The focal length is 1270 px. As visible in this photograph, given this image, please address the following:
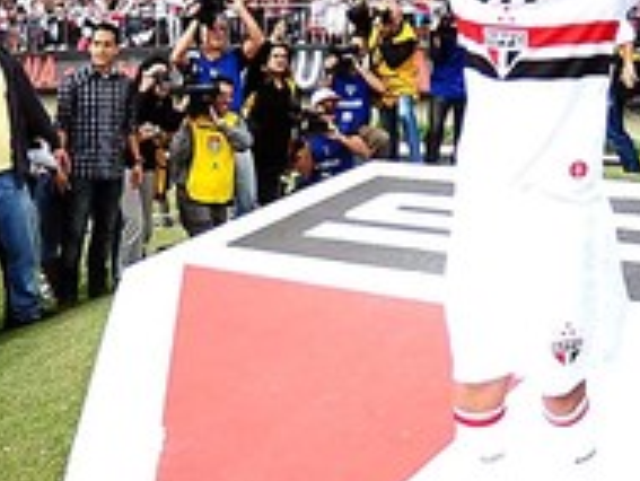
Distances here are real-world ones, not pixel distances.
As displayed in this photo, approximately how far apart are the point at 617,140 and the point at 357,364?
6.66 metres

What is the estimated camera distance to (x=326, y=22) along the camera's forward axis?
24818 mm

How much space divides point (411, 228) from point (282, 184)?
8.78ft

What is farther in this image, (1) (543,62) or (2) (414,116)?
(2) (414,116)

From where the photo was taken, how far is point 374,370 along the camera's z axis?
21.5 feet

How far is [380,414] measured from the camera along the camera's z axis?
6020mm

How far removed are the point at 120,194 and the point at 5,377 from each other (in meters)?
2.49

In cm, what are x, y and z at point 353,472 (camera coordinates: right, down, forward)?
(15, 98, 549)

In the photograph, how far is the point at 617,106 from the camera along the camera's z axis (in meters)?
12.3

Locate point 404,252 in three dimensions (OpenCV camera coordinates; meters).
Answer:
(0.57, 0.08, 8.48)

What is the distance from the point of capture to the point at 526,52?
12.9 ft

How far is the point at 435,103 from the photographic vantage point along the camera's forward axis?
496 inches

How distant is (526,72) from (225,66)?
6.92 m

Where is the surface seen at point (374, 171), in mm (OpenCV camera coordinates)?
(473, -599, 11044)

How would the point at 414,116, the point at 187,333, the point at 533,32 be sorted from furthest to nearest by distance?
the point at 414,116 → the point at 187,333 → the point at 533,32

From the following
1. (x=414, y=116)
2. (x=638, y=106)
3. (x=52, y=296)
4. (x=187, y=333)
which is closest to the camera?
(x=187, y=333)

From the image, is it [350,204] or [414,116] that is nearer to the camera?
[350,204]

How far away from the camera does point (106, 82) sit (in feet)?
32.0

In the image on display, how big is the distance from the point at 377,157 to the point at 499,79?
840 centimetres

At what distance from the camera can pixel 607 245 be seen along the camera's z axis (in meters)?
3.97

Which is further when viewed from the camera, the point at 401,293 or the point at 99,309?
the point at 99,309

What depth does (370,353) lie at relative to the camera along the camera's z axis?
268 inches

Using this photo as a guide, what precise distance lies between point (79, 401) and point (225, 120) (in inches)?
140
